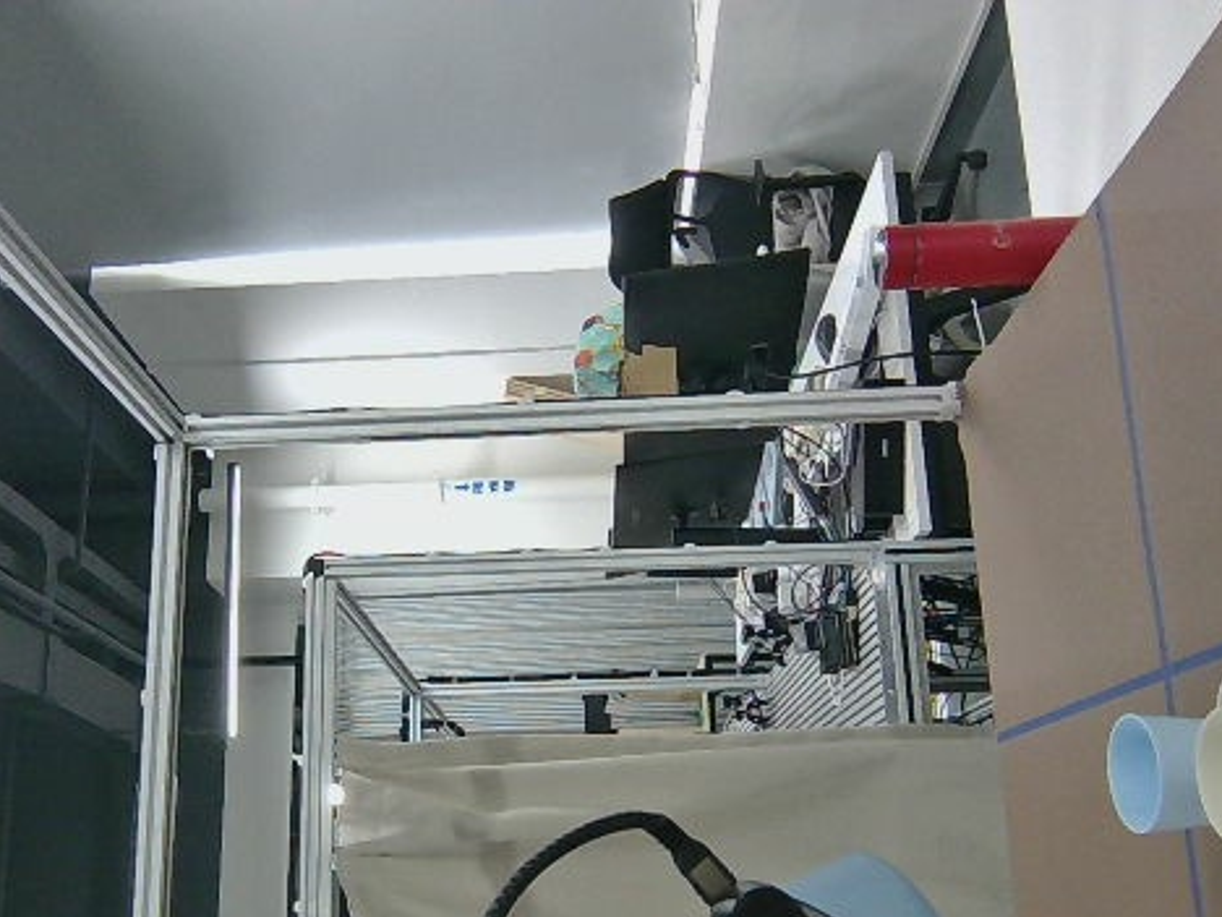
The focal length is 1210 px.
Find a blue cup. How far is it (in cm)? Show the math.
Pixel: (1155, 751)
Edges: (1152, 715), (1158, 830)
Span in the image = sqrt((1158 - 1152)^2 + (830 - 715)^2) = 115 px
Actual span ≈ 7.0 cm
Depth = focal length * actual span / span in the image = 1210 * 7.0 / 115 = 73.7 cm
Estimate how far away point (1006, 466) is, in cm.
122.7
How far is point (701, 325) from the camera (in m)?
2.177
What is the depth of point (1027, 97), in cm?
138.6
